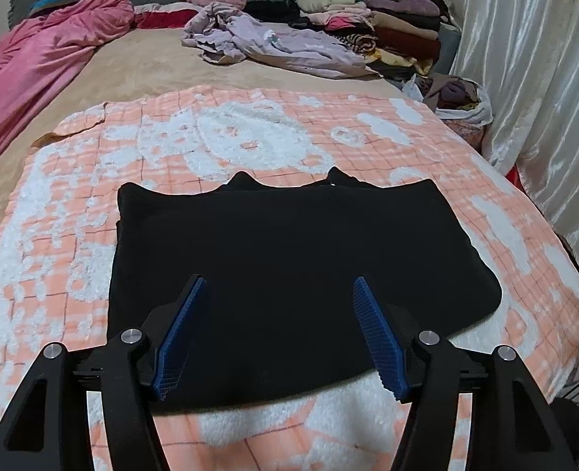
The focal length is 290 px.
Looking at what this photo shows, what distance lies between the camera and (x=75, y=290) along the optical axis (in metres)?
0.22

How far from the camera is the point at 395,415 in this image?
0.670ft

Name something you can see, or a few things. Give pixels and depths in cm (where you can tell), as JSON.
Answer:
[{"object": "folded black garment", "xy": [289, 268], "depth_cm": 26.8}, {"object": "lilac garment", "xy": [279, 44], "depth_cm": 79.8}, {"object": "pink duvet", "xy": [0, 72]}]

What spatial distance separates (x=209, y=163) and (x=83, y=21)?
3.425 ft

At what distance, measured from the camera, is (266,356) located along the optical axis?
21.4cm

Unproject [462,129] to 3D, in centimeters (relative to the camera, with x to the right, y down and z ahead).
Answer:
(95.4, -55.3, 127.4)

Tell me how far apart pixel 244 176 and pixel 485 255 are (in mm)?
353

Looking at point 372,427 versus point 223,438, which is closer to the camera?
point 223,438

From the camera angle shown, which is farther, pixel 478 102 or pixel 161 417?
pixel 478 102

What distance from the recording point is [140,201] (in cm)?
26.0

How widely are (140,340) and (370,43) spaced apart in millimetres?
1749

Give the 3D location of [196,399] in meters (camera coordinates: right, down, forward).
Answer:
(-0.067, 0.124, 0.180)

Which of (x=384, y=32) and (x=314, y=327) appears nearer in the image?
(x=314, y=327)

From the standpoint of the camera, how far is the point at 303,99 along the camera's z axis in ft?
1.95

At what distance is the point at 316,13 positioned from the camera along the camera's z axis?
1.32m

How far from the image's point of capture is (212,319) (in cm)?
21.8

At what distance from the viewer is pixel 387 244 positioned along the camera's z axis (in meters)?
0.32

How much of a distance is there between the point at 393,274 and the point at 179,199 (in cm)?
24.1
